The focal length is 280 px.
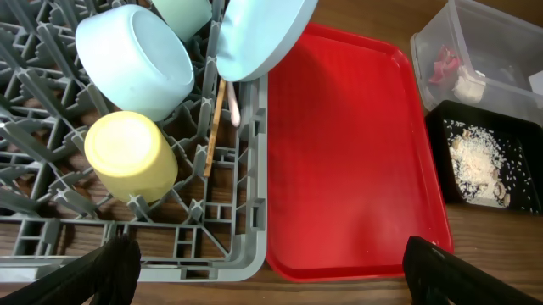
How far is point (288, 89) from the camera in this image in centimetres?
43.3

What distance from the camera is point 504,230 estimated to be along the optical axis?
0.479 meters

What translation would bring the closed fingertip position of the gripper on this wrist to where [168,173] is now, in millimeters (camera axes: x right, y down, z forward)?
(-100, -14, 172)

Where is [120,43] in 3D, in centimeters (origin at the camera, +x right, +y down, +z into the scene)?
(-13.0, -9.5, 23.5)

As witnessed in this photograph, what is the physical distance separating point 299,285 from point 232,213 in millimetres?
123

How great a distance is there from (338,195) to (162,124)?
25.6 centimetres

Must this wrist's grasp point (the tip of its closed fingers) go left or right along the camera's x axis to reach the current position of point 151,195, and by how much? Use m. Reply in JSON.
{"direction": "left", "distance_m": 0.115}

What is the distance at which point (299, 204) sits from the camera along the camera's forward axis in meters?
0.373

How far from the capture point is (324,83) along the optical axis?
46.0cm

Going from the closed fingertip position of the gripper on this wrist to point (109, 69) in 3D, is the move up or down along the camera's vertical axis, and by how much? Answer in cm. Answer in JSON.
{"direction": "up", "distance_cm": 10.7}

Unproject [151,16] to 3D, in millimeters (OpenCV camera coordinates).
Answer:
(-122, -139, 277)

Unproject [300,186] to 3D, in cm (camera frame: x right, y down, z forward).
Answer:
(4.0, 4.6, 38.4)

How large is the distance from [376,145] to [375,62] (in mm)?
175

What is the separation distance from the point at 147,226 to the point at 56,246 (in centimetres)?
8.4

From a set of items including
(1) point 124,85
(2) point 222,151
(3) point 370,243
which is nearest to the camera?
(1) point 124,85

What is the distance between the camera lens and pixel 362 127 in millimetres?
453

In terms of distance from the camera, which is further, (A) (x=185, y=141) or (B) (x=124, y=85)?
(A) (x=185, y=141)

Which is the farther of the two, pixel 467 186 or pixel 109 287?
pixel 467 186

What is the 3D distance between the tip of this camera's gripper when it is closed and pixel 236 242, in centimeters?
21.8

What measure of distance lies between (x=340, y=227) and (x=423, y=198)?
0.544 feet

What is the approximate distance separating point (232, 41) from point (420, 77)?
384mm

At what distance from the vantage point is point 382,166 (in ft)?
1.439

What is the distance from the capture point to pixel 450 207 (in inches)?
18.04

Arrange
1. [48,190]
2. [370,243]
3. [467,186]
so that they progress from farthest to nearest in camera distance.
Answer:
[467,186] → [370,243] → [48,190]

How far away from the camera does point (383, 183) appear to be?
429 mm

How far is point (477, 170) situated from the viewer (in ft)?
1.644
